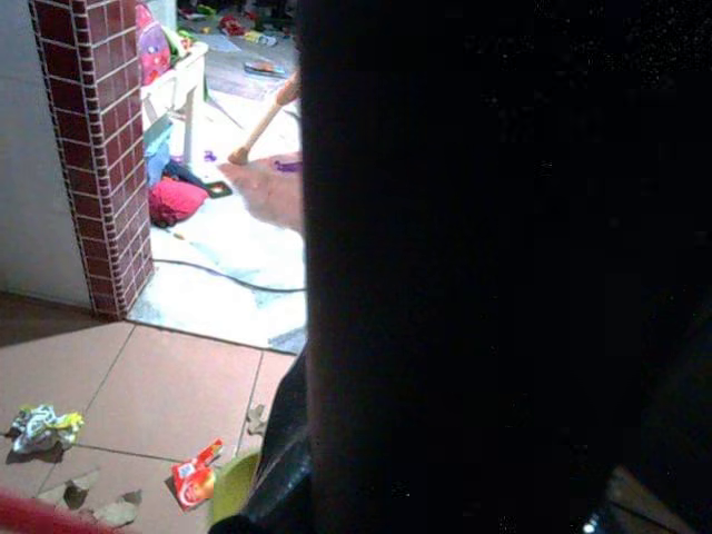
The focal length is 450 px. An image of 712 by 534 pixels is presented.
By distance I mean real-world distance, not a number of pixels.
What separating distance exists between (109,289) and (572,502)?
3.197ft

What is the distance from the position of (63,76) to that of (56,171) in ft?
0.57

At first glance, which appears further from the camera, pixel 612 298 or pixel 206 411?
pixel 206 411

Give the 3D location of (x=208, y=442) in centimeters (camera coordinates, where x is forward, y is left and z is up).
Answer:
(79.5, 25.7, -32.4)

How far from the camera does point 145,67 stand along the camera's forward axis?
3.018 ft

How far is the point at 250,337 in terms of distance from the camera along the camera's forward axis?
97.9cm

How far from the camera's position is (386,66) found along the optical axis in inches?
2.03

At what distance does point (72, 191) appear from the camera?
2.506 ft

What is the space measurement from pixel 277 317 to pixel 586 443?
3.276ft

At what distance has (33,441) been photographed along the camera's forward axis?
71.9 cm

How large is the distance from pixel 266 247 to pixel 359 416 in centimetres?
115.9

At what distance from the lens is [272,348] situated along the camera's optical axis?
38.12 inches

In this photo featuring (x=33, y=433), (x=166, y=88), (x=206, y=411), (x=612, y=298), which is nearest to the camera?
(x=612, y=298)

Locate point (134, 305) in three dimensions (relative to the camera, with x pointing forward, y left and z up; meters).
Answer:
(0.968, 0.471, -0.101)

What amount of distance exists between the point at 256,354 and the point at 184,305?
0.20 metres

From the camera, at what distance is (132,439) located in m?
0.77

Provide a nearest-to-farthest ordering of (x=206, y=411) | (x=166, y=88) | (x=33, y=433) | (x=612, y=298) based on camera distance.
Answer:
(x=612, y=298) < (x=33, y=433) < (x=206, y=411) < (x=166, y=88)

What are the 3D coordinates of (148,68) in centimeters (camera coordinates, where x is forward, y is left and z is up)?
(93.4, 42.4, 39.0)

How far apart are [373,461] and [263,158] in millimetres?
1526

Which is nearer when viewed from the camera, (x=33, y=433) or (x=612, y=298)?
(x=612, y=298)

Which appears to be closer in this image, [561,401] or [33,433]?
[561,401]

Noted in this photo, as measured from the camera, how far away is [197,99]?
1.24 metres

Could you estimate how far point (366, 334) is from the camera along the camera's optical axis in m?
0.06
